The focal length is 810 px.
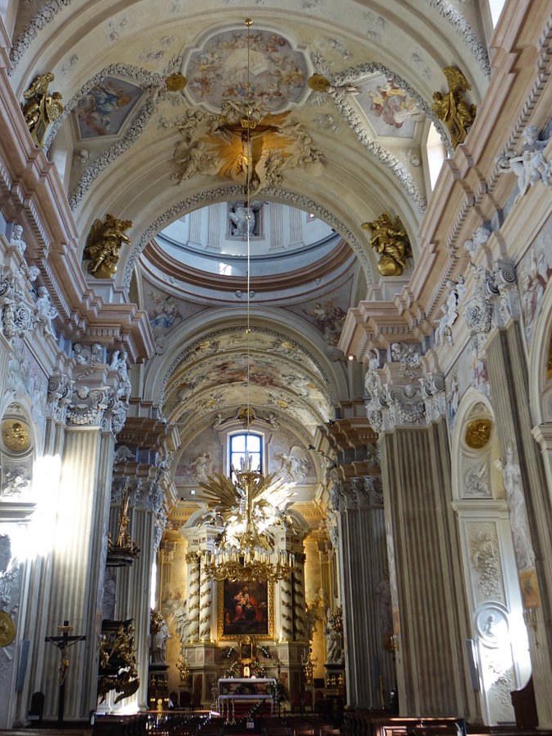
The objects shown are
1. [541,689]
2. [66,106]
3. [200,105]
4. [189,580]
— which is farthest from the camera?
[189,580]

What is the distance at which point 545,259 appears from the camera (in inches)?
355

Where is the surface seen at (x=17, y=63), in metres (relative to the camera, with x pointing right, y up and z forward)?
(-3.55, 4.18, 10.84)

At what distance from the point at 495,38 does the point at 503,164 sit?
1430 mm

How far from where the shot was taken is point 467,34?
11.1 m

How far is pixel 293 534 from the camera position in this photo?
3212 centimetres

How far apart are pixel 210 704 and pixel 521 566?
74.9 feet

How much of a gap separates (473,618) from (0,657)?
22.9 ft

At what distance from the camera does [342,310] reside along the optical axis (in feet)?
78.3

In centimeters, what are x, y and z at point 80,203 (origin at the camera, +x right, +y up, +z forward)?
(-356, 300, 1450)

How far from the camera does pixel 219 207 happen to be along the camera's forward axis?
2617 cm

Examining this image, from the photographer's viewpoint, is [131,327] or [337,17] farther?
[131,327]

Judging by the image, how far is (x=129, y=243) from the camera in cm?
1585

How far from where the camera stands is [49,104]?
38.1 feet

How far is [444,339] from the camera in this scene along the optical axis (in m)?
13.2

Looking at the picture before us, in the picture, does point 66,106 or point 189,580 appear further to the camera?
point 189,580

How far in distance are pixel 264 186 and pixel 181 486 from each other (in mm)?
19214

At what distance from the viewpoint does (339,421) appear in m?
21.9

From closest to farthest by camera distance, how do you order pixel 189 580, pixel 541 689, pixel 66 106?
pixel 541 689 < pixel 66 106 < pixel 189 580

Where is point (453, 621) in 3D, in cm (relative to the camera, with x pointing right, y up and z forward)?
(278, -399, 1290)

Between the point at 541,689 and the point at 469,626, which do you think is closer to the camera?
the point at 541,689

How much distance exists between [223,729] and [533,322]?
47.9 ft

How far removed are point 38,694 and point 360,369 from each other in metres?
13.3
